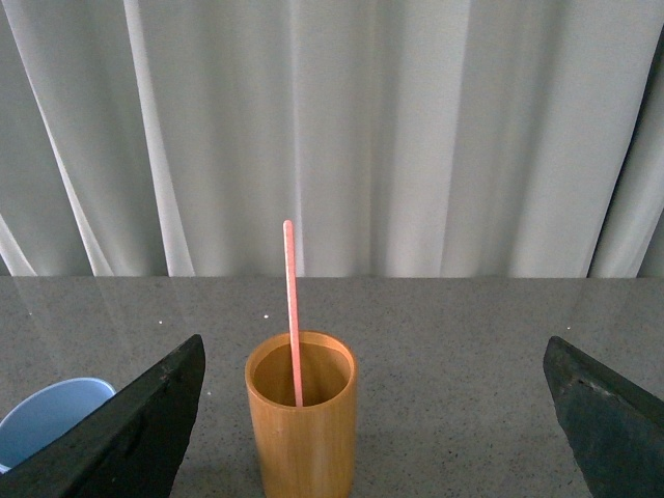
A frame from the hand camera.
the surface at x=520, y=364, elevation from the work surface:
0 mm.
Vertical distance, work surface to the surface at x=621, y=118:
238 mm.
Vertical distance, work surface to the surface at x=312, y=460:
80 mm.
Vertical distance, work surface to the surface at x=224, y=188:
145 mm.
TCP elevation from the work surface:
281 mm.
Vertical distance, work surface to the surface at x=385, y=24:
346 mm.
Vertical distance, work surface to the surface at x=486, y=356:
0 mm.
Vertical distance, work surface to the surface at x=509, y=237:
57 mm.
